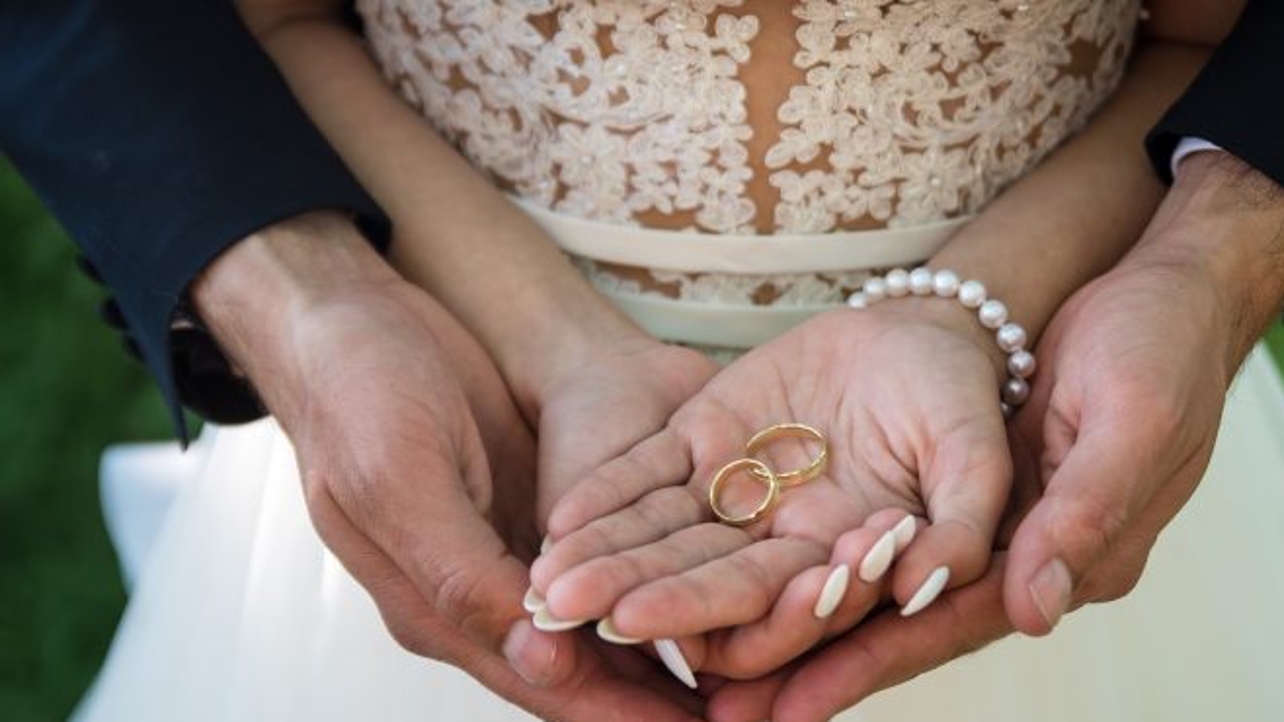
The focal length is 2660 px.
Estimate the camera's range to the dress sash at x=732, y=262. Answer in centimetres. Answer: About 80.1 cm.
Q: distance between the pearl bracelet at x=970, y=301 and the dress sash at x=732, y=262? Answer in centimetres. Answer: About 7.5 cm.
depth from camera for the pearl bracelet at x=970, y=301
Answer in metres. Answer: About 0.778 m.
